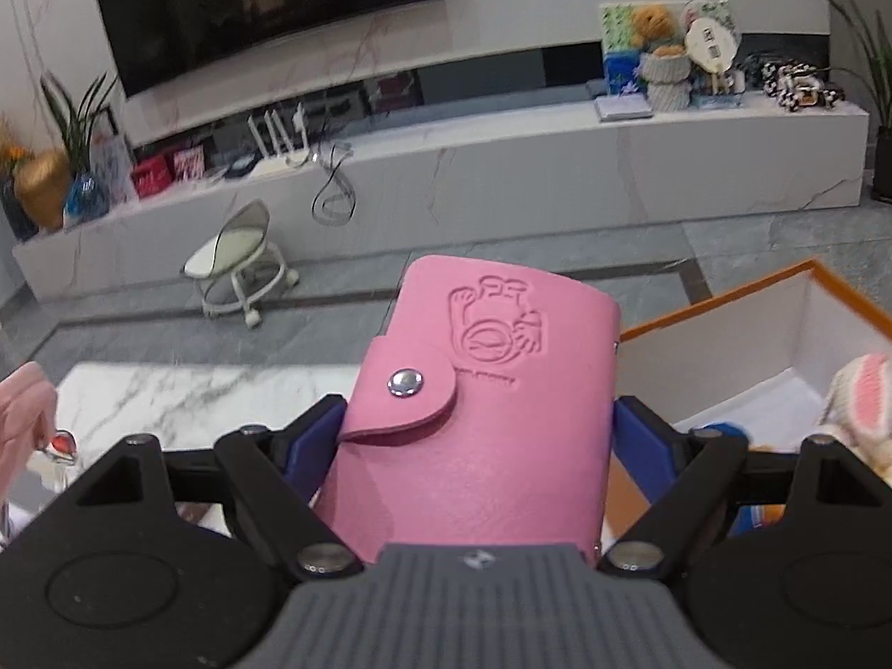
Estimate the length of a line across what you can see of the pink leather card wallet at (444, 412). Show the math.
Physical size ≈ 6.6 cm
Edges: (348, 401), (611, 432)
Apparent size = √((611 − 348)² + (432 − 401)²) = 265 px
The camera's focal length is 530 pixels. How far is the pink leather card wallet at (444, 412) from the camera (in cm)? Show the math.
Distance = focal length × physical size / apparent size = 530 × 6.6 / 265 = 13.2 cm
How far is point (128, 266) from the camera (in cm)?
177.2
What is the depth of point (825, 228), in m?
1.28
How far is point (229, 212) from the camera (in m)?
1.59
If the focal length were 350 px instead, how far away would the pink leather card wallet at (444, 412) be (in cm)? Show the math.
Distance = focal length × physical size / apparent size = 350 × 6.6 / 265 = 8.7 cm
